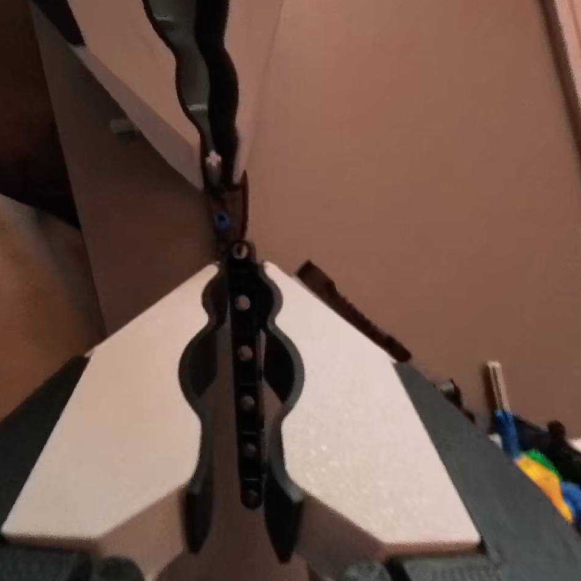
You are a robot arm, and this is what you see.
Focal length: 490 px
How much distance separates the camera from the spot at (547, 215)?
~0.206 m
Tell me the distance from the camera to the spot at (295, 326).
~0.105 m
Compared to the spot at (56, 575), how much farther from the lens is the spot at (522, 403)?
~0.152 m
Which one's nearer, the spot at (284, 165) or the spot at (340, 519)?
the spot at (340, 519)
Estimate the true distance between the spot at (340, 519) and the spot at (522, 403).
~0.166 m
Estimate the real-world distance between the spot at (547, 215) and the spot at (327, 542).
~0.178 m
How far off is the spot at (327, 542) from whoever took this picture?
~0.069 m
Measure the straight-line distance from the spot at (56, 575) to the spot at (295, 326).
~0.063 m
